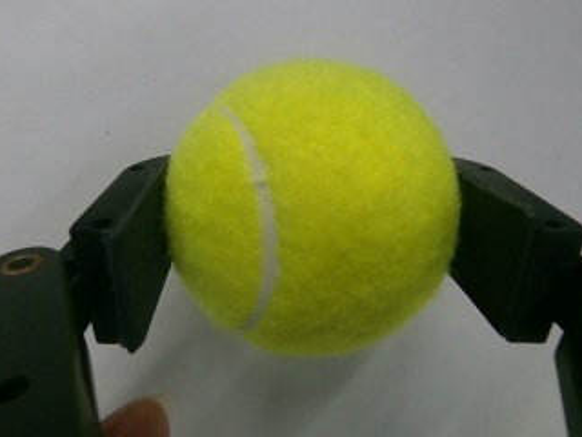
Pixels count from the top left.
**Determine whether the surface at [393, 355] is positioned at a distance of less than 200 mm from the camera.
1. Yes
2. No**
1. Yes

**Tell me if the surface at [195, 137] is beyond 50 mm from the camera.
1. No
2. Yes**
2. Yes

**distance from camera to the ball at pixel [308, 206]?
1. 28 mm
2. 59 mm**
2. 59 mm

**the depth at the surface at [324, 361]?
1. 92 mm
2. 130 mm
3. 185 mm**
2. 130 mm

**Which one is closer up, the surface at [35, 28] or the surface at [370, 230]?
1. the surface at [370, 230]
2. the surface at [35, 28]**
1. the surface at [370, 230]

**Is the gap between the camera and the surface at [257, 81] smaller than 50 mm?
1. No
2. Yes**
1. No

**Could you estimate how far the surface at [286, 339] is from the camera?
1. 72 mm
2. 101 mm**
1. 72 mm

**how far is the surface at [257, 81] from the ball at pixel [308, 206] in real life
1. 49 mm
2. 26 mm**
2. 26 mm

